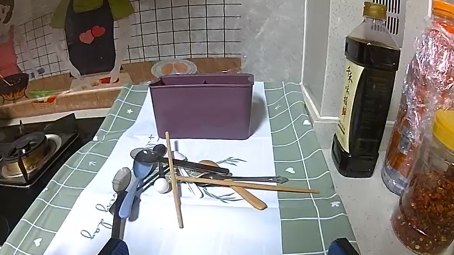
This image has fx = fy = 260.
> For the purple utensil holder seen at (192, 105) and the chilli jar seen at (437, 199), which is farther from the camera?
the purple utensil holder
